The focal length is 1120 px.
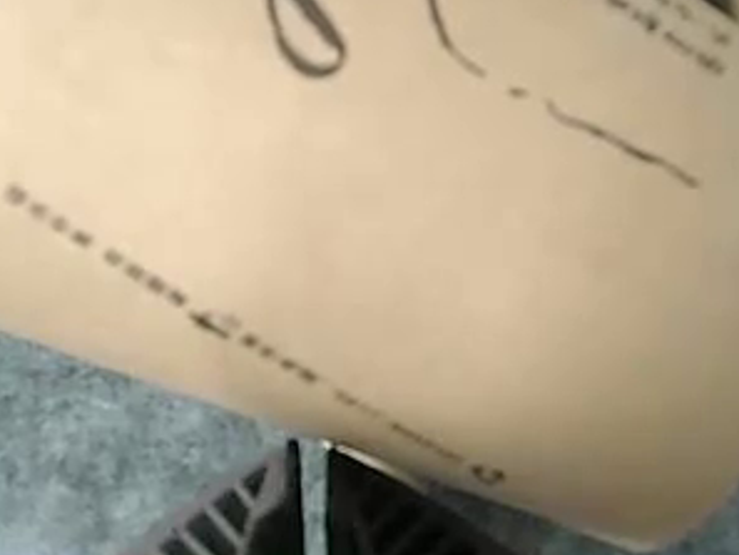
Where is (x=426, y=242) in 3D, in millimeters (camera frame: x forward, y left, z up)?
(95, -5, 3)

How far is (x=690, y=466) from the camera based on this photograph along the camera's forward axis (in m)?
0.10

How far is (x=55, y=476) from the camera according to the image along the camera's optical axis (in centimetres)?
14.9

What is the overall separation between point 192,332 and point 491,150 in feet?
0.10

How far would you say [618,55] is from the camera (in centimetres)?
9.7

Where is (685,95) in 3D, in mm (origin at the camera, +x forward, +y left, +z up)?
(97, -27, 16)

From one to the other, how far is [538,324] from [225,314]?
2.7 centimetres

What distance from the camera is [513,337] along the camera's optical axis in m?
0.10

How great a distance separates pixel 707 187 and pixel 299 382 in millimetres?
40

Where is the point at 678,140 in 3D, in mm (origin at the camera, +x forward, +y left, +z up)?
(96, -26, 12)

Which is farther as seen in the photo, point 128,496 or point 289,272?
point 128,496

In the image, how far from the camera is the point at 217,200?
3.70 inches

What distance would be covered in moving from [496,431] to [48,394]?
7.2cm

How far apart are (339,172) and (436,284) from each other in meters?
0.01

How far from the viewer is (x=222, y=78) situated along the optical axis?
92 millimetres

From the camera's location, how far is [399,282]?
0.314 ft

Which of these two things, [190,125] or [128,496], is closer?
[190,125]

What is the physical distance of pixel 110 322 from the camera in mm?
102

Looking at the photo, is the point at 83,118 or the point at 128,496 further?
the point at 128,496

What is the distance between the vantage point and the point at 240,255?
0.10 m
